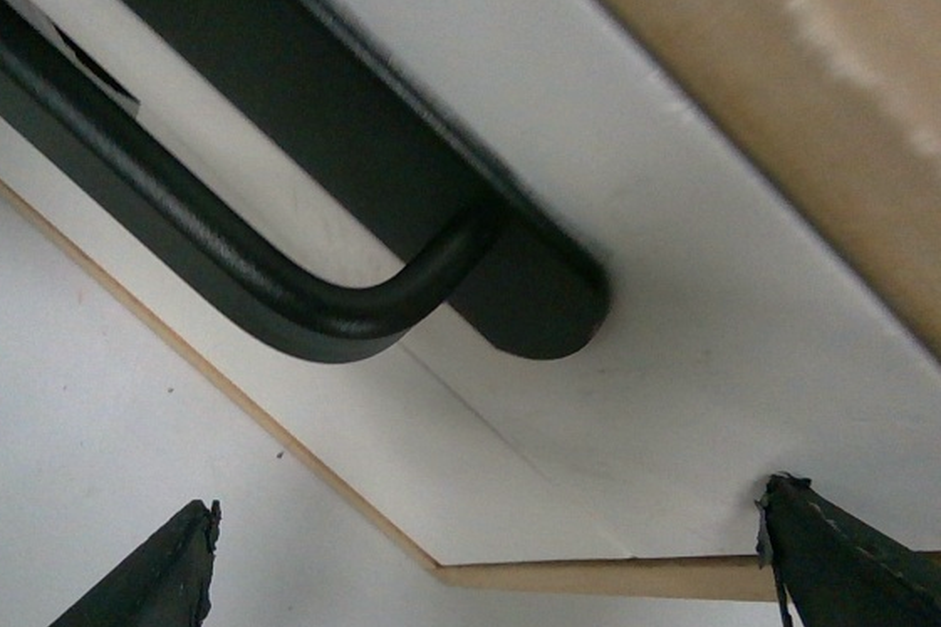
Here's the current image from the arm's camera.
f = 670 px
* **the handle @ (x=240, y=259) side-to-side offset:** Left 1.0 inches.
